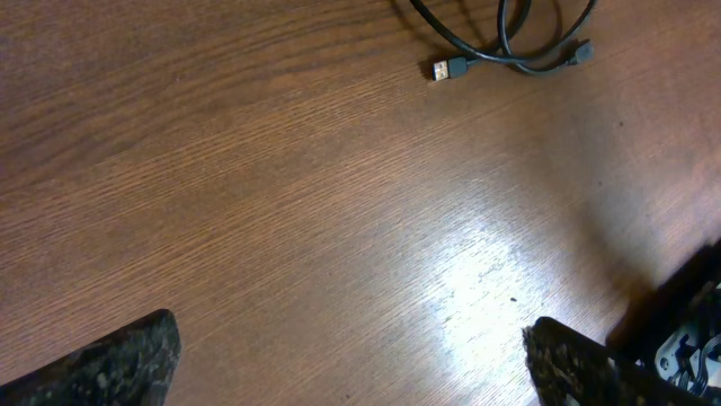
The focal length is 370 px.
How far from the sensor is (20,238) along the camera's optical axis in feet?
0.571

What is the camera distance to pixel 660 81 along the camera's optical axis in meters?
0.375

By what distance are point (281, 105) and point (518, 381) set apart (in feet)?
0.911

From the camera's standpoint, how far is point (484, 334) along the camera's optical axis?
0.281 metres

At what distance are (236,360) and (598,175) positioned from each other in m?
0.338

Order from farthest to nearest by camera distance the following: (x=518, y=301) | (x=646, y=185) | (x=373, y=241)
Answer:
1. (x=646, y=185)
2. (x=518, y=301)
3. (x=373, y=241)

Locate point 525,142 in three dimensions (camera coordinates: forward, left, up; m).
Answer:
(0.301, -0.136, 0.050)

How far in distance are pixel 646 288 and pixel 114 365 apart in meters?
0.443

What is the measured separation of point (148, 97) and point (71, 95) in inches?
1.34

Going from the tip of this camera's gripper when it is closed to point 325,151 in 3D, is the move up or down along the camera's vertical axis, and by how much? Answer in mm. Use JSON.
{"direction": "up", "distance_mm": 67}

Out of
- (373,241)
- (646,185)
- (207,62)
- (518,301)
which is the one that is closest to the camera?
(207,62)

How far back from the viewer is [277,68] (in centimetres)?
22.3

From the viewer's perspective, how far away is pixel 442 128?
269mm

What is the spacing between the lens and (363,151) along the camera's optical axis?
0.244 meters

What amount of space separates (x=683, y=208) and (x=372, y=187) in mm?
365

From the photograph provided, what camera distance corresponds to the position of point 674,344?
12.79 inches

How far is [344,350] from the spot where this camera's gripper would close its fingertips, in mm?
154

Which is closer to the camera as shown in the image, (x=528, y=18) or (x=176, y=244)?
(x=176, y=244)

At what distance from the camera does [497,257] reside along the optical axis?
0.940 feet

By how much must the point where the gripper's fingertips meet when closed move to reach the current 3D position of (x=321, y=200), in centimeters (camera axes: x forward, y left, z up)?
(13.7, 2.4, 3.6)

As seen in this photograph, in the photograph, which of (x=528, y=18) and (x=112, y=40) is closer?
(x=112, y=40)

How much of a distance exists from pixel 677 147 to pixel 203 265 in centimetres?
47.0

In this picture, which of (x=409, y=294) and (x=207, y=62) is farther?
(x=409, y=294)

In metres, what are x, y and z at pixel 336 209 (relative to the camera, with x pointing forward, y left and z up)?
(0.236, 0.016, -0.004)

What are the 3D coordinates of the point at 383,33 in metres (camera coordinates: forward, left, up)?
(0.252, -0.015, 0.118)

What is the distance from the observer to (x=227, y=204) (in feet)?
0.691

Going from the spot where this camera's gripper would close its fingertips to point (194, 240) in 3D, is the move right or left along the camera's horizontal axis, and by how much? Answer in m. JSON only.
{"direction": "left", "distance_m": 0.092}
